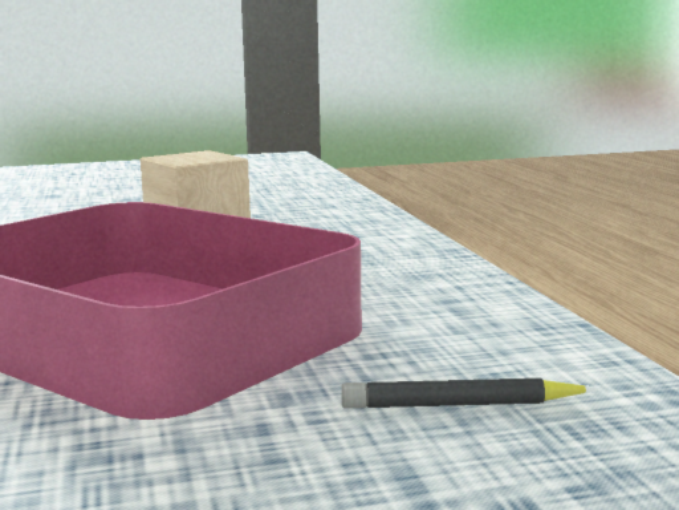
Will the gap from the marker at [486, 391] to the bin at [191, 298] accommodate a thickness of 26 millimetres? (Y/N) Y
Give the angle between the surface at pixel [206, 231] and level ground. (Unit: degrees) 90
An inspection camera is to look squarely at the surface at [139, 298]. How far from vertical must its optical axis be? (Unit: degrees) 0
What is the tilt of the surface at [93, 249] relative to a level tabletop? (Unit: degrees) 90
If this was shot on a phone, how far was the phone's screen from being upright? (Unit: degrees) 14
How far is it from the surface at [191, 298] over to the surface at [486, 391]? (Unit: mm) 230
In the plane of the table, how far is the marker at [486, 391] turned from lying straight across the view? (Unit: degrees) 2
